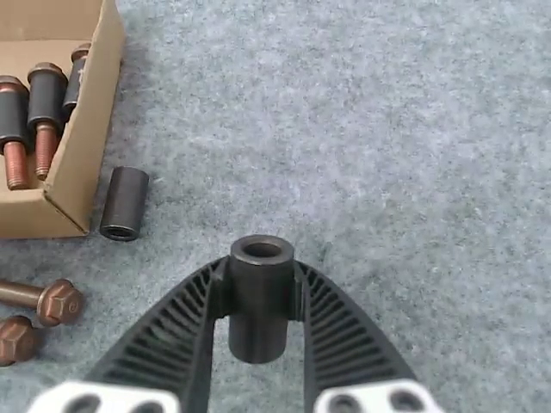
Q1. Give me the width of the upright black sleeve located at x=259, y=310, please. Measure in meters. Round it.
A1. Somewhere near 0.02 meters.

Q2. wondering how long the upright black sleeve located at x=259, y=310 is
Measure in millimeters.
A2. Roughly 42 millimeters.

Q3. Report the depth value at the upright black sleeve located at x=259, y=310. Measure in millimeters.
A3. It's roughly 121 millimeters from the lens.

